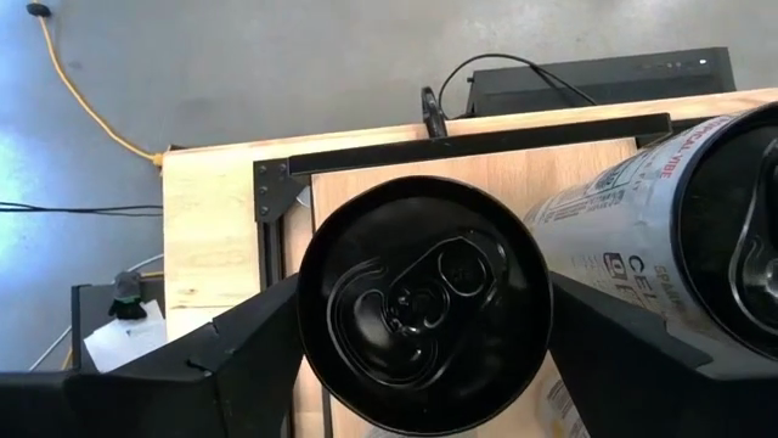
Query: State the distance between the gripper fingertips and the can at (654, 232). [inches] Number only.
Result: 2.2
